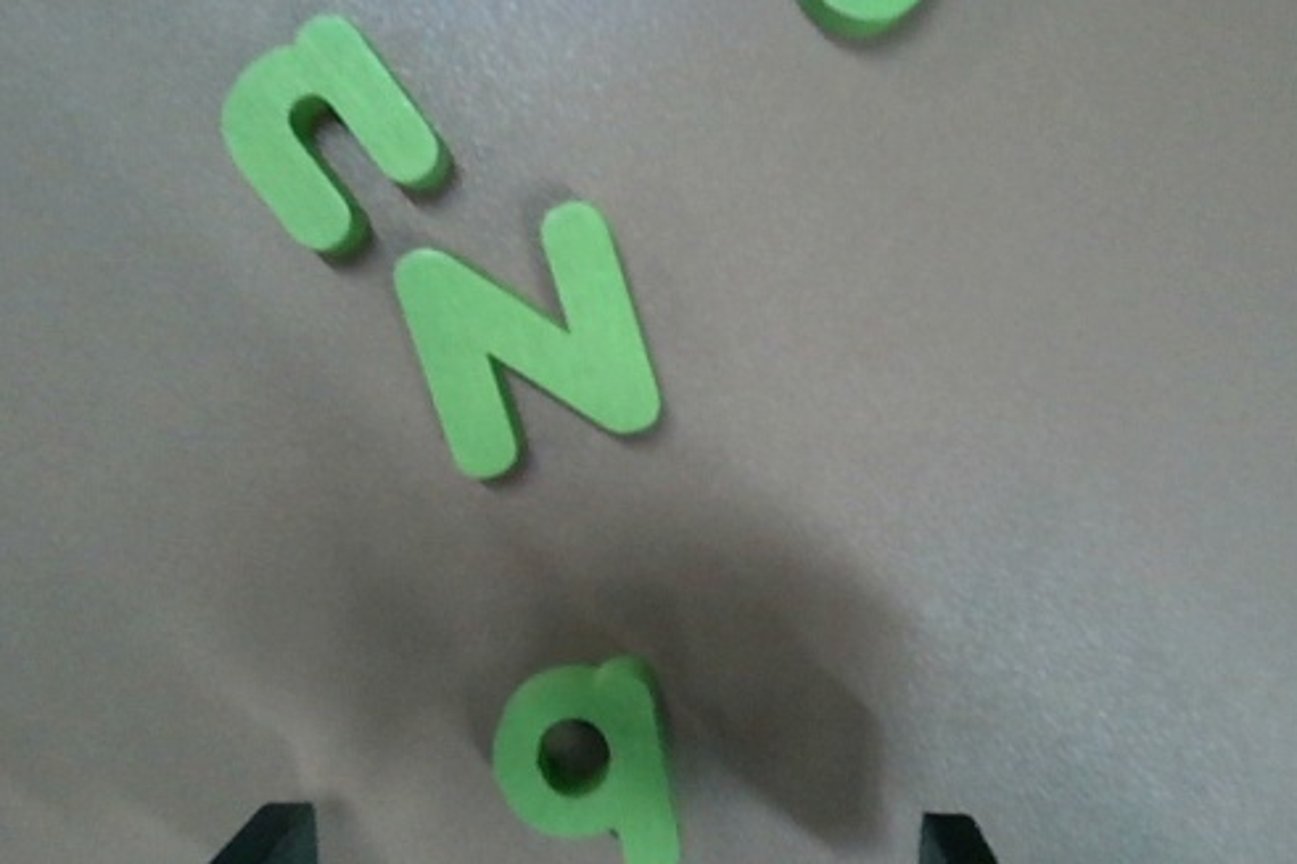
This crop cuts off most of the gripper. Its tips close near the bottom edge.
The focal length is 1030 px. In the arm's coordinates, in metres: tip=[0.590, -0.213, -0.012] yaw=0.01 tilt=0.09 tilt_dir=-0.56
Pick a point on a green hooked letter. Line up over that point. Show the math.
Green hooked letter: at (379, 99)
Spot straight below the gripper: (620, 860)
Error right in the image: about -0.028 m
Error up in the image: about 0.115 m
Image right, in the arm's axes = (cos(yaw), sin(yaw)) = (cos(0.01), sin(0.01)) = (1.000, 0.010)
Image up, in the arm's axes = (-sin(yaw), cos(yaw)) = (-0.010, 1.000)
Move = error right * image right + error up * image up = -0.028 * (1.000, 0.010) + 0.115 * (-0.010, 1.000) = (-0.029, 0.115) m
New position = tip + move = (0.590, -0.213) + (-0.029, 0.115) = (0.561, -0.098) m
Length of the move = sqrt((-0.029)^2 + 0.115^2) = 0.119 m
Lined up already (within 0.02 m)? 0.119 >= 0.02, so no
